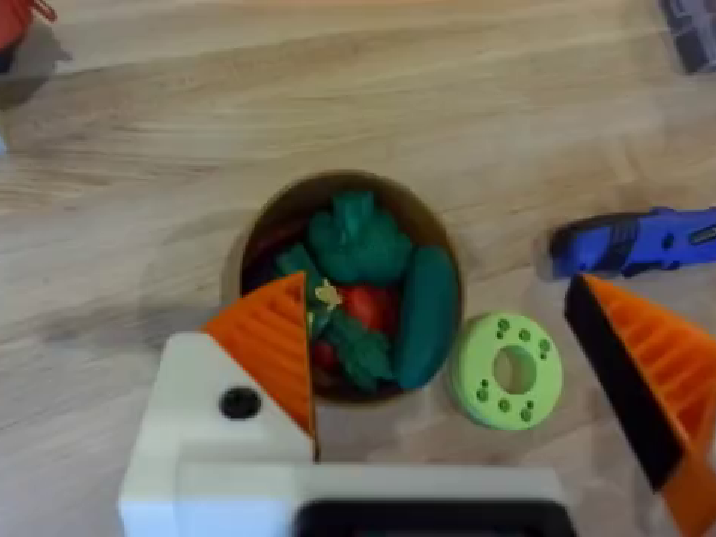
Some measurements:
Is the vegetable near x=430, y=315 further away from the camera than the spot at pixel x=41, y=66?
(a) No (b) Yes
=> a
